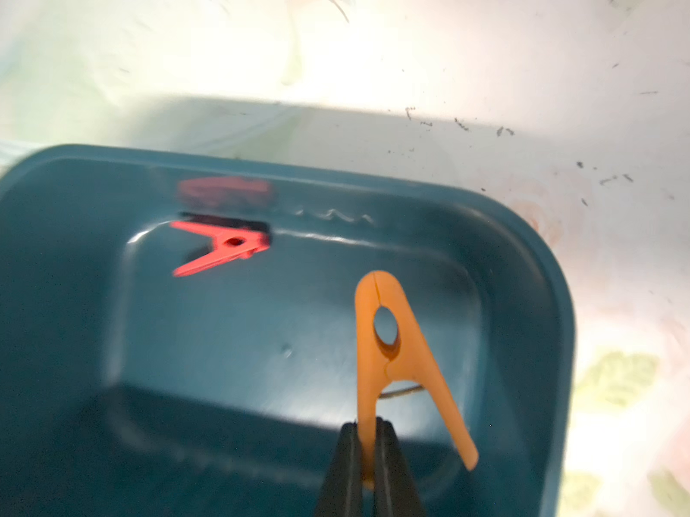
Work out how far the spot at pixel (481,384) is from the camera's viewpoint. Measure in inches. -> Roughly 6.4 inches
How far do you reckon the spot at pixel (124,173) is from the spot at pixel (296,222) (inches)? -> Roughly 3.3 inches
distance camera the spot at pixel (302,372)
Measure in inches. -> Roughly 7.0 inches
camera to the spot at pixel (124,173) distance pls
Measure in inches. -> Roughly 5.4 inches
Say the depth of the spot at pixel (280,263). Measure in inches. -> Roughly 7.2 inches
